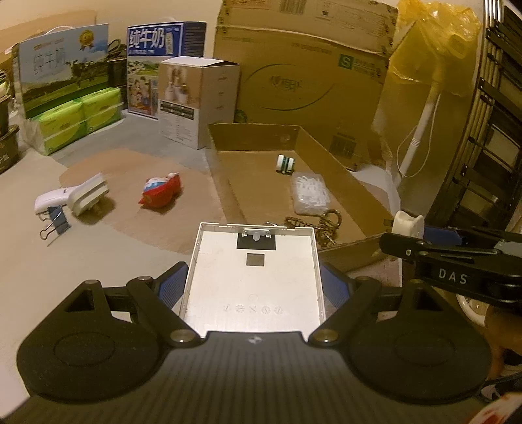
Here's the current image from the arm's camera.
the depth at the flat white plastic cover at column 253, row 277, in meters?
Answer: Somewhere near 0.150 meters.
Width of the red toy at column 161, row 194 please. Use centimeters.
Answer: Somewhere near 4.5 centimeters.
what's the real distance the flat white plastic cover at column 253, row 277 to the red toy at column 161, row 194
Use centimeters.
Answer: Roughly 23.1 centimeters in a straight line.
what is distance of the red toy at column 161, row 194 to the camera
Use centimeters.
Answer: Somewhere near 33.0 centimeters.
